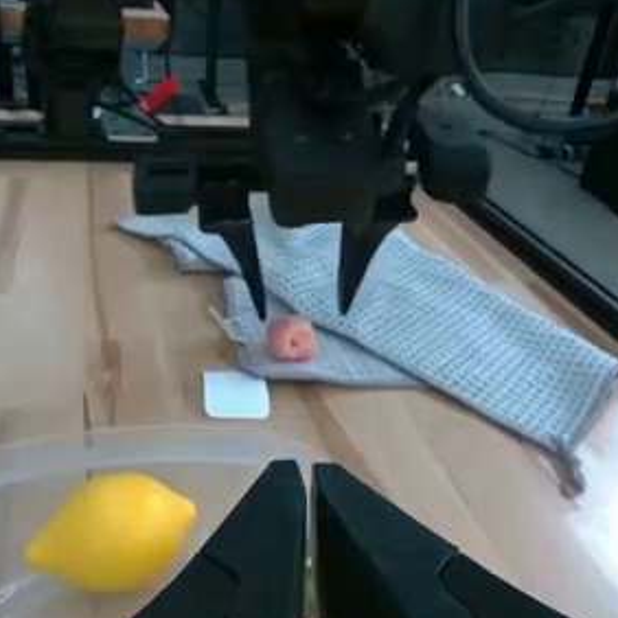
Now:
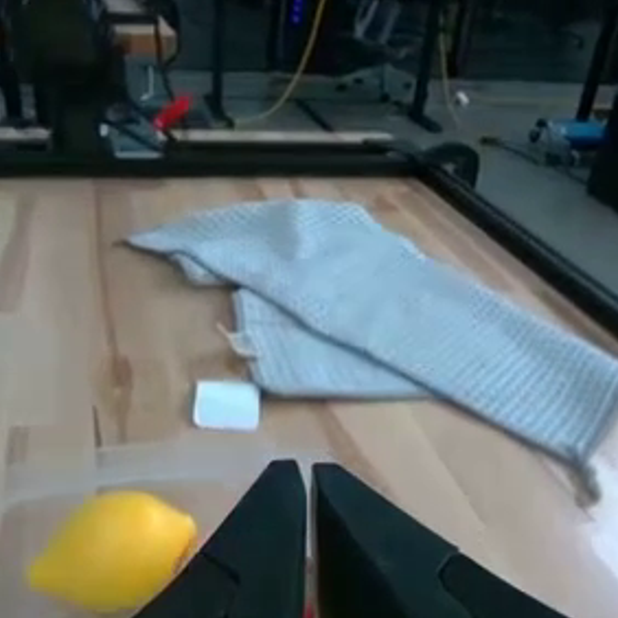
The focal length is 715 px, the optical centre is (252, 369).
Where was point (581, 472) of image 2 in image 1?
[567, 463]
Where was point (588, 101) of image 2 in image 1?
[582, 96]
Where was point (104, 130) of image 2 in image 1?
[96, 113]
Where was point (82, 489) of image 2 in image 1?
[70, 472]
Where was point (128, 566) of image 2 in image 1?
[125, 547]
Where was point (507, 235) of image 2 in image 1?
[499, 226]
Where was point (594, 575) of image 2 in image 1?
[578, 564]
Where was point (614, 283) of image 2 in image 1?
[604, 278]
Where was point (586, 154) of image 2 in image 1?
[579, 148]
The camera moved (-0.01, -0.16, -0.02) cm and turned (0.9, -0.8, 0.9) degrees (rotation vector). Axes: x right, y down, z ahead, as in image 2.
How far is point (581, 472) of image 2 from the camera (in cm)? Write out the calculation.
In image 1: (567, 463)
Lens distortion: small
With the camera's turn undone = (567, 463) rotated by (-0.9, 0.8, -0.9) degrees = (581, 470)
Parallax in y = 470 - 472 = -2 px, too small to triangulate
Depth: about 37.5 cm
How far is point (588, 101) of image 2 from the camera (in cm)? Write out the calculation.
In image 1: (582, 96)
Lens distortion: small
With the camera's turn undone = (582, 96) rotated by (-0.9, 0.8, -0.9) degrees = (588, 102)
Parallax in y = 102 - 101 = 1 px, too small to triangulate
Depth: about 430.5 cm
